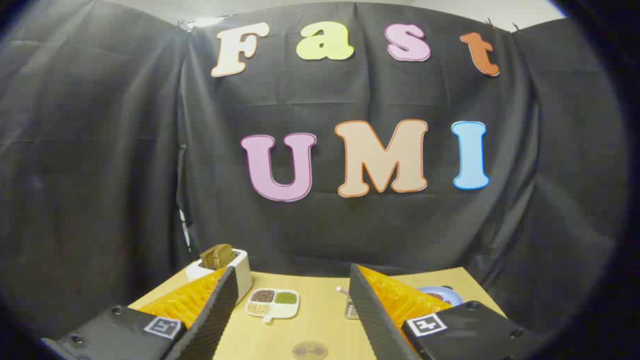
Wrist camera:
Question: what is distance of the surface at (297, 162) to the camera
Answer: Approx. 852 mm

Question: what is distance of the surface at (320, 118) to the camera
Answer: Approx. 823 mm

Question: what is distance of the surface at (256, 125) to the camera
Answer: Approx. 854 mm

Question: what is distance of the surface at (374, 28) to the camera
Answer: Approx. 759 mm

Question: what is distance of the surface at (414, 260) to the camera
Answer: Approx. 859 mm

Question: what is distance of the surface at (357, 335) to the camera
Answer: Approx. 454 mm

